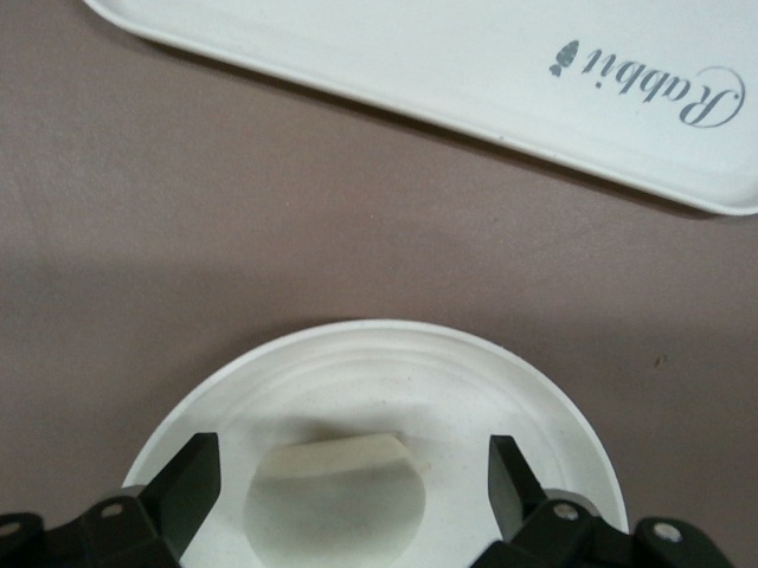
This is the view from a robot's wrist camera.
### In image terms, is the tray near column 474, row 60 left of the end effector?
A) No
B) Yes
A

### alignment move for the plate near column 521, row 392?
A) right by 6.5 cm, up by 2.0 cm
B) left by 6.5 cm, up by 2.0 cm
A

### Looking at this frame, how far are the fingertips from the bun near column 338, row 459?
0.6 cm

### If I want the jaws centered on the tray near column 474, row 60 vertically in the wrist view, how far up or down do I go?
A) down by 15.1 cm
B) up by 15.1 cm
B

